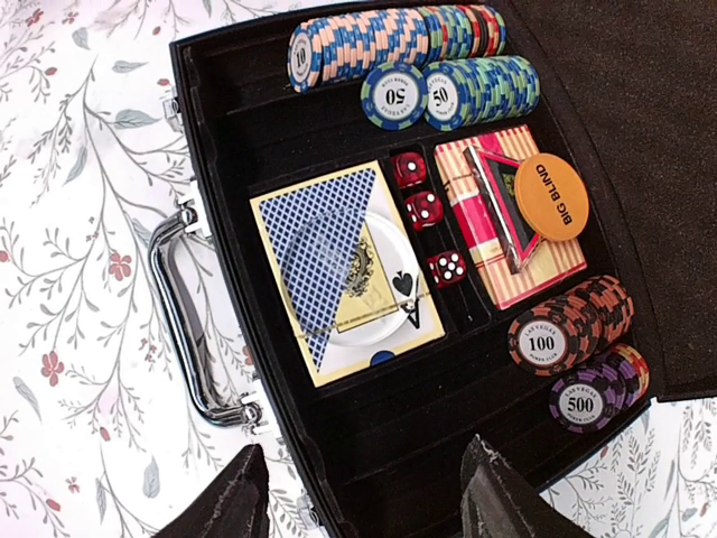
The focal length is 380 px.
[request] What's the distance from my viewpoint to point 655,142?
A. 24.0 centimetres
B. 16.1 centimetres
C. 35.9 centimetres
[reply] B
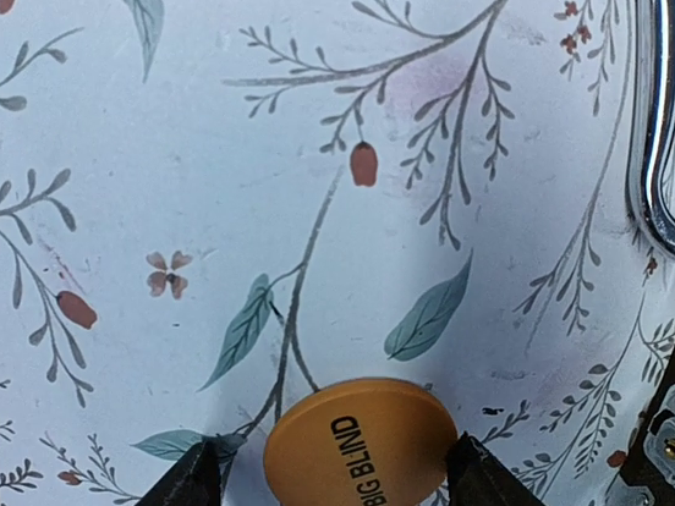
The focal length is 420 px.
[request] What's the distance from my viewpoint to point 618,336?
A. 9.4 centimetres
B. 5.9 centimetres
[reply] A
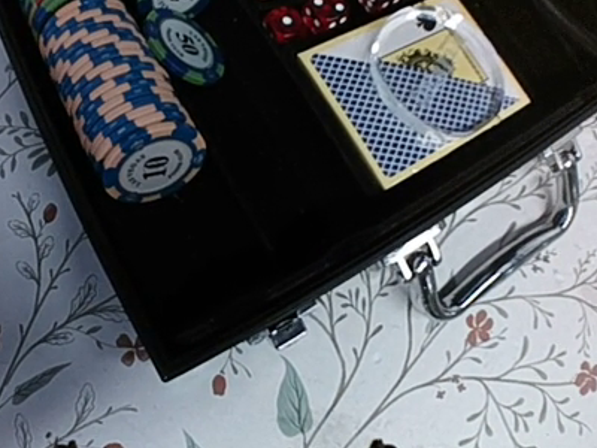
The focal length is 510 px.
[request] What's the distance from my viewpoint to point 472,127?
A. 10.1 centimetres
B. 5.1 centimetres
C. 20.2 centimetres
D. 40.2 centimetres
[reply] C
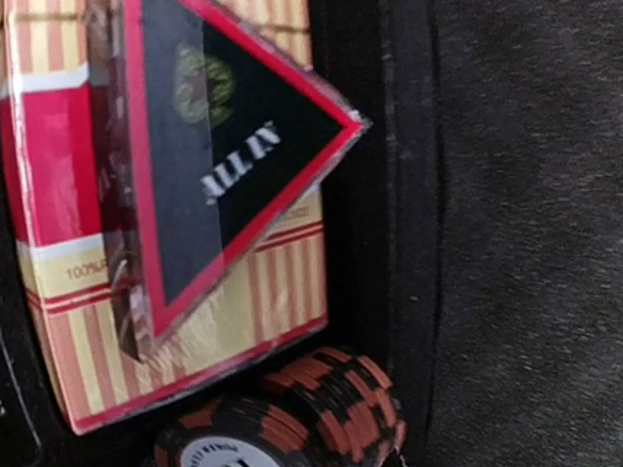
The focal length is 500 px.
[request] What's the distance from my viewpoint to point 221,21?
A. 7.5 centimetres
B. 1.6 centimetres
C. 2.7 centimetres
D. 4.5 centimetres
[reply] A
